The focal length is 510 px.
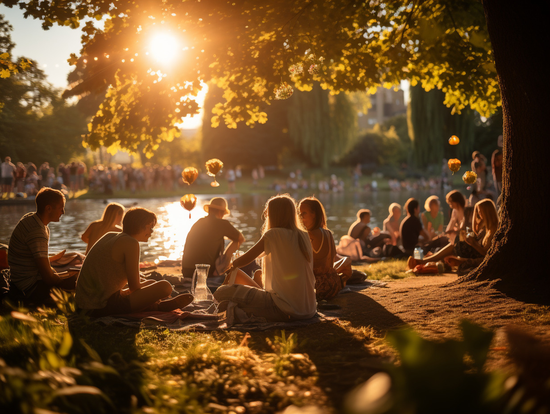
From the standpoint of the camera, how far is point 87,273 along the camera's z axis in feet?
16.9

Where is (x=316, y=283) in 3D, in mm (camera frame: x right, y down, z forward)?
(524, 972, 6453)

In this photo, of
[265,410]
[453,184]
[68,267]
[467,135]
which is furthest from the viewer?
[453,184]

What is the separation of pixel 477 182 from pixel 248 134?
40.4m

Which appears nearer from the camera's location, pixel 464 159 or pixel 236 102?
pixel 236 102

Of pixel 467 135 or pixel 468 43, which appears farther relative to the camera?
pixel 467 135

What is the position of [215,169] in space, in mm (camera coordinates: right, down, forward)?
(-1010, -644, 8680)

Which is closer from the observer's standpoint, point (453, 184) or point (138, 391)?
point (138, 391)

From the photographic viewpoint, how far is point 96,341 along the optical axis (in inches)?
166

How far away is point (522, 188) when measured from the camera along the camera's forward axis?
18.0 ft

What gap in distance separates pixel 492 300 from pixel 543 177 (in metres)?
1.42

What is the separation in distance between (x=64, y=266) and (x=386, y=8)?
22.1ft

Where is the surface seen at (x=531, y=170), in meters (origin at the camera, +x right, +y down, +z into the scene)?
(2.73, -0.39, 5.42)

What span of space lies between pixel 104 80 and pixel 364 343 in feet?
17.4

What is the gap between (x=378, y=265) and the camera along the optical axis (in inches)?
381

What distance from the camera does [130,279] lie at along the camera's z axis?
17.2ft

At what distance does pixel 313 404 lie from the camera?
300 cm

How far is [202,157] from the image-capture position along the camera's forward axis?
174 ft

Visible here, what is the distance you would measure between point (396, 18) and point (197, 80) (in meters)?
3.75

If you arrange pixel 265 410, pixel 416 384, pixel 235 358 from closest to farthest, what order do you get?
pixel 416 384, pixel 265 410, pixel 235 358

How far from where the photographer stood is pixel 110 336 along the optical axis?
4.62m

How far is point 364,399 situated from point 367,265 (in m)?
8.63

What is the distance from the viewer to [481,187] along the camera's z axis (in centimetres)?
1333
